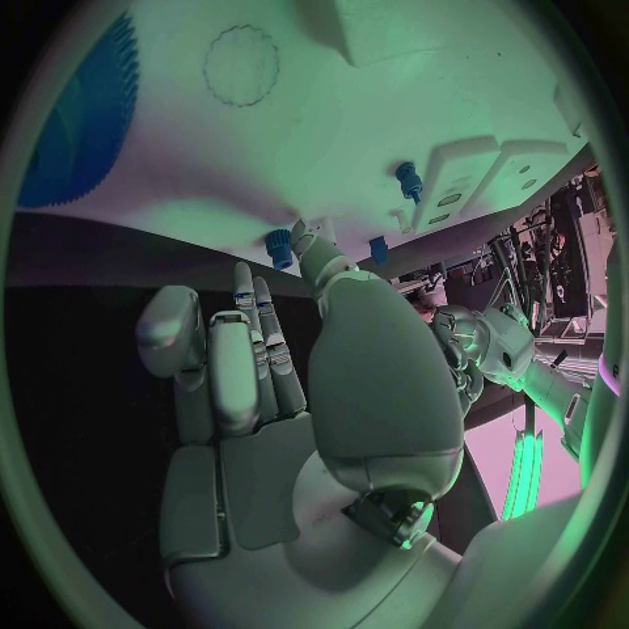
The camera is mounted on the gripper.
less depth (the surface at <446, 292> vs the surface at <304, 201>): The surface at <304, 201>.
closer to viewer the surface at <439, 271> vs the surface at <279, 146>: The surface at <279, 146>.
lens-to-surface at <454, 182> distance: 9cm.
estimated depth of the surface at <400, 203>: 13cm.
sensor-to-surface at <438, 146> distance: 7cm.
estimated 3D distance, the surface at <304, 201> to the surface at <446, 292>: 157cm.
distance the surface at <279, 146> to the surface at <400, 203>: 11cm.
